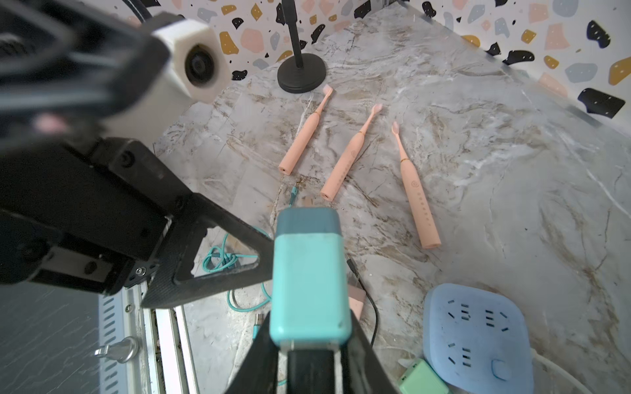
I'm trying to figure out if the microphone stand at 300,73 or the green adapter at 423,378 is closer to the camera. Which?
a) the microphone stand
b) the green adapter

b)

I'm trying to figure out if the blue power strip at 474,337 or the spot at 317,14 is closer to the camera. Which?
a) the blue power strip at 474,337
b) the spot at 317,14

a)

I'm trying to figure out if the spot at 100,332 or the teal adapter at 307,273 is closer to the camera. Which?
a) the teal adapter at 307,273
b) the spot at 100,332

a)

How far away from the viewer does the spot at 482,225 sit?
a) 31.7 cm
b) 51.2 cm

a)

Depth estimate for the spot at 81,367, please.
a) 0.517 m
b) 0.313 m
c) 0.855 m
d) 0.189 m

b)

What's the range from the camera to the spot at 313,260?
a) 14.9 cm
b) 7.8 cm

b)

